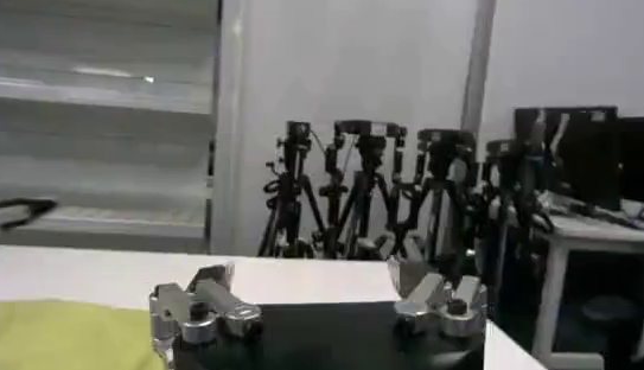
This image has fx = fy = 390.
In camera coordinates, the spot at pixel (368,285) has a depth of 66.5 cm.
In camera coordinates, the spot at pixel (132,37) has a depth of 144.0 cm.
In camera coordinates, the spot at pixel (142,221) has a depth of 115.0 cm.
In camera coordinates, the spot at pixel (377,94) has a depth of 180.1 cm.
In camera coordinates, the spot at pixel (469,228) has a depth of 137.4 cm.
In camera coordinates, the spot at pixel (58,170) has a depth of 142.7 cm.
